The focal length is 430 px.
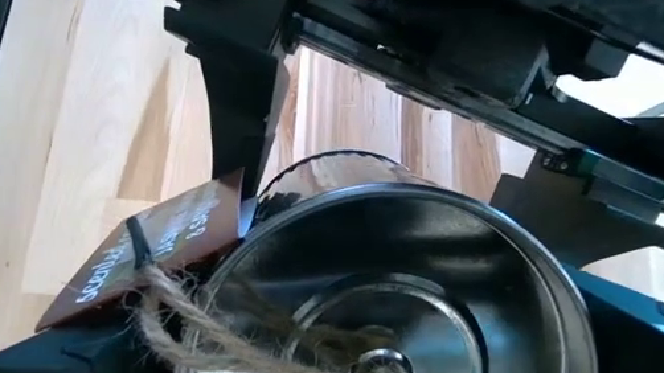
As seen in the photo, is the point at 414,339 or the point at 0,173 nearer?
the point at 414,339

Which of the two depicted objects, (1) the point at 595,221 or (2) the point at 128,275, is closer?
(2) the point at 128,275

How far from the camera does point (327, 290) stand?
0.279ft

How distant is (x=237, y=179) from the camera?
0.105 meters

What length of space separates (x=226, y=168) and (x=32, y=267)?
0.813 ft

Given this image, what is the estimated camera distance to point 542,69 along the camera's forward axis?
0.351 ft

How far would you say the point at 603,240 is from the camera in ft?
0.397

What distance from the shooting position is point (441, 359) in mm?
88

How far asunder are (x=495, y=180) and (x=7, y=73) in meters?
0.394

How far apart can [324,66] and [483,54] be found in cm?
27.4

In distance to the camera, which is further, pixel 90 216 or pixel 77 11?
pixel 77 11

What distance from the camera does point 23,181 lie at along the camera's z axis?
0.303 metres

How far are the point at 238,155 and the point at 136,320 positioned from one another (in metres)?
0.061

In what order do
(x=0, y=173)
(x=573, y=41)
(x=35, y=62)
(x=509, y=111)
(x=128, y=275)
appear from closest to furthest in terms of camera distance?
(x=128, y=275), (x=573, y=41), (x=509, y=111), (x=0, y=173), (x=35, y=62)

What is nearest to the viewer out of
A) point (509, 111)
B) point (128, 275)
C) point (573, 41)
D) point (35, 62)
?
point (128, 275)

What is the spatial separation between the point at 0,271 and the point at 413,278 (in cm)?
31.5

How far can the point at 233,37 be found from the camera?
0.102 m

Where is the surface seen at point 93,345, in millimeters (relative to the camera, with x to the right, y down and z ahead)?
(-34, 23, 60)

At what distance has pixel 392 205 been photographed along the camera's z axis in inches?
3.30

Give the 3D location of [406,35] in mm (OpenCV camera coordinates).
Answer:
(19, -38, 108)

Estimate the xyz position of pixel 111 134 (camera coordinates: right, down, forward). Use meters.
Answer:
(-0.166, -0.039, 0.321)

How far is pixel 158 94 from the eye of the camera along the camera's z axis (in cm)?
33.5
